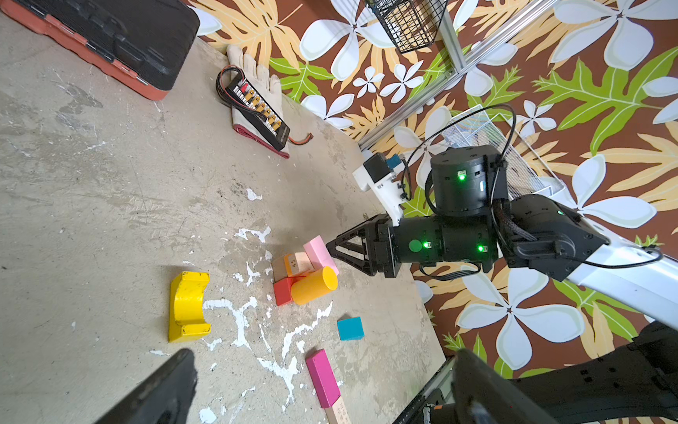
[request] Camera-to-spot at x=79, y=396 range (cm)?
[reply] About 17.9 centimeters.
[request] Which is nearer to us in this shot, the spot at x=386, y=302 or the spot at x=134, y=238?
[reply] The spot at x=134, y=238.
[request] Estimate the camera's range to the spot at x=389, y=273. (in cm)
[reply] About 33.1 centimeters.
